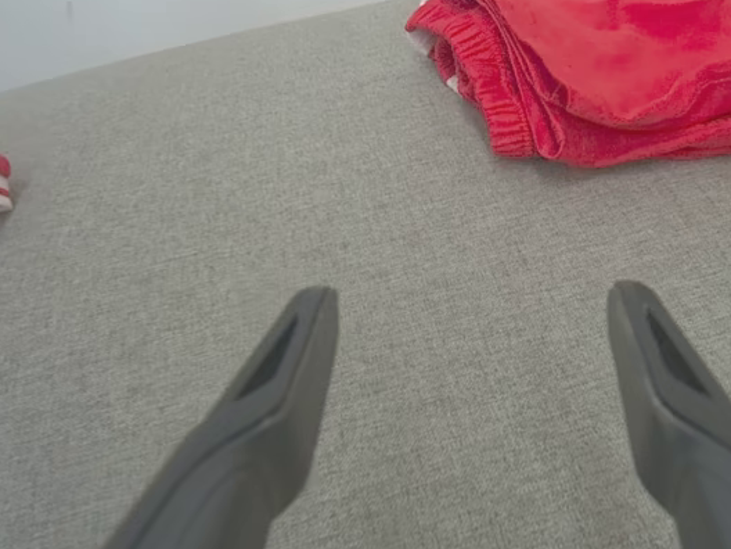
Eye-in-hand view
The estimated depth of point 674,433 from the camera is 0.078 m.
The range from the camera to point 658,35 is 0.285 m.
Of point 169,225 and point 420,408, the one nearer the lens is point 420,408.
A straight line from point 674,433 to point 438,334 would be 0.133 m long.
The range from the camera to point 170,94 is 0.377 m.
The camera is separated from point 438,334 by 0.211 m.
The estimated depth of point 584,36 from the camera is 0.264 m.
